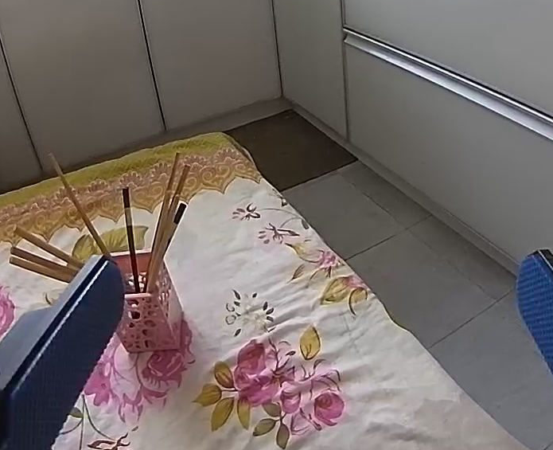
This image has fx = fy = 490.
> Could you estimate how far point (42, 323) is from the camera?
The camera is 9.4 centimeters from point (42, 323).
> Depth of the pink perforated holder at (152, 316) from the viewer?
Close to 53.0 centimeters.
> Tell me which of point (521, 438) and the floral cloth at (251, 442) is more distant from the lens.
Farther: point (521, 438)
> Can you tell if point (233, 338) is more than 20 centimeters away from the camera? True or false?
True.
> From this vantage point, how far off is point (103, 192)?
Point (103, 192) sits about 82.5 centimeters away.
